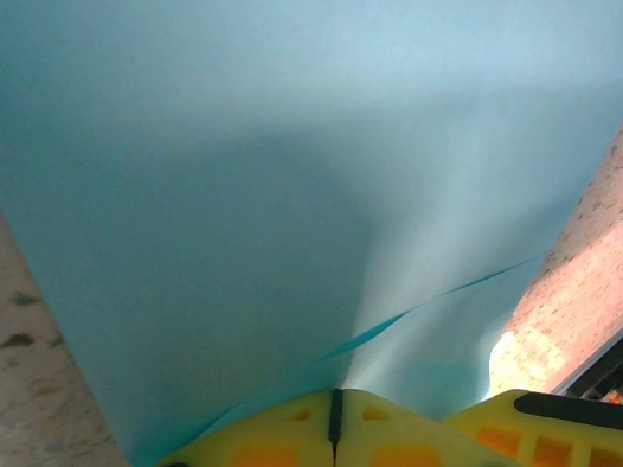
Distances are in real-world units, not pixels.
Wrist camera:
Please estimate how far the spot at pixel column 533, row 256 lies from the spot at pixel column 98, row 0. 112 mm.
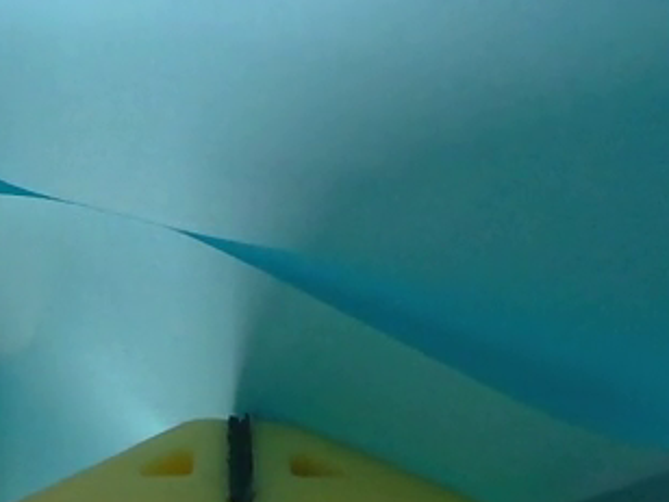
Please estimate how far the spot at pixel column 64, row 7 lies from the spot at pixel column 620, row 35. 59 mm.
